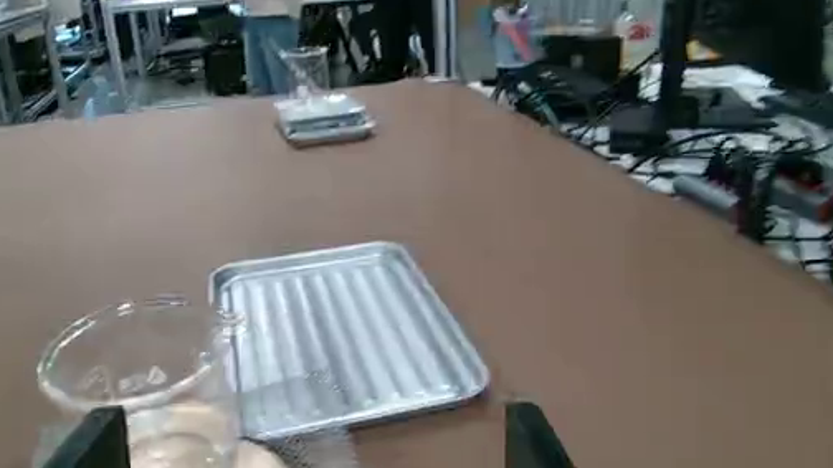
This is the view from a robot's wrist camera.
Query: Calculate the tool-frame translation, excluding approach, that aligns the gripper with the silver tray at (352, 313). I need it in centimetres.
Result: 0.3 cm to the right and 10.6 cm down
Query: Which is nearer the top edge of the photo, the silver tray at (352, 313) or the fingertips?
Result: the silver tray at (352, 313)
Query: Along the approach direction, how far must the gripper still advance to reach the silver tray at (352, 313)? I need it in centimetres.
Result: 39.7 cm
